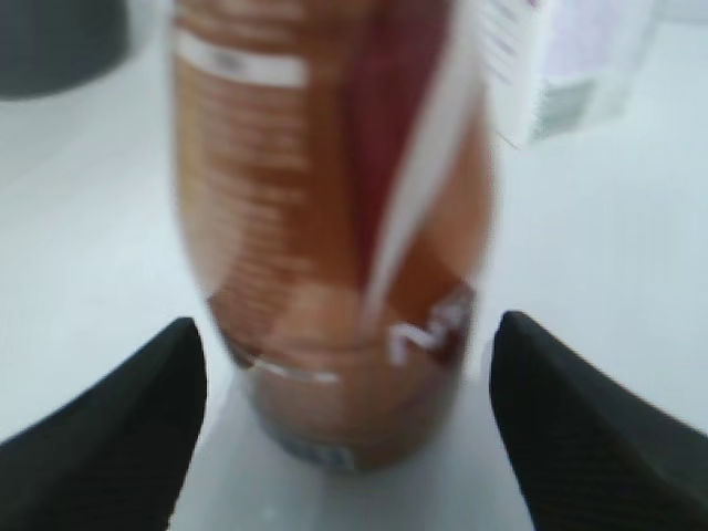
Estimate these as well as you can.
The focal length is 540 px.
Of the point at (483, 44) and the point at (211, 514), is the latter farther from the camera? nope
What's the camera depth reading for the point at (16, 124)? 0.228 metres
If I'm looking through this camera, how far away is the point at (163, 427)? 0.097 metres
